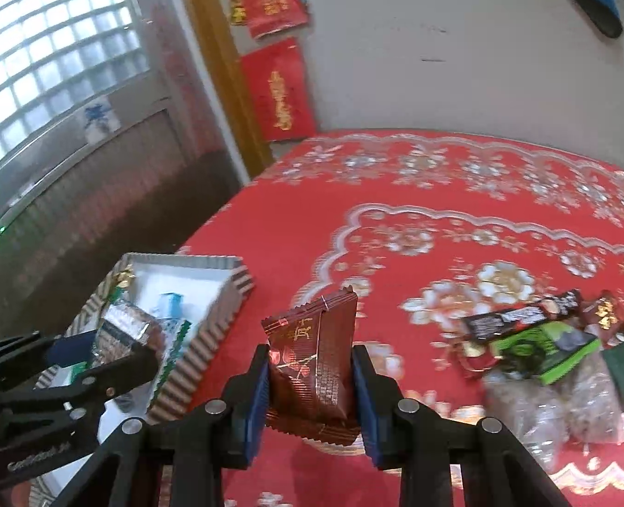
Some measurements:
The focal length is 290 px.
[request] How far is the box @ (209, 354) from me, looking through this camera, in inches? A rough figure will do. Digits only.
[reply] 9
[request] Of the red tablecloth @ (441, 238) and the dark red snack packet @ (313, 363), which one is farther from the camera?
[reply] red tablecloth
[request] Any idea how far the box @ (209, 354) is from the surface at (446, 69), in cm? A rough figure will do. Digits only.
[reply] 61
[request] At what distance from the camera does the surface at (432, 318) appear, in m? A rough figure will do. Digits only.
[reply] 0.21
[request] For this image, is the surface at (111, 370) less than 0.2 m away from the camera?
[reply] yes
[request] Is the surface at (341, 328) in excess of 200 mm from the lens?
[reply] no
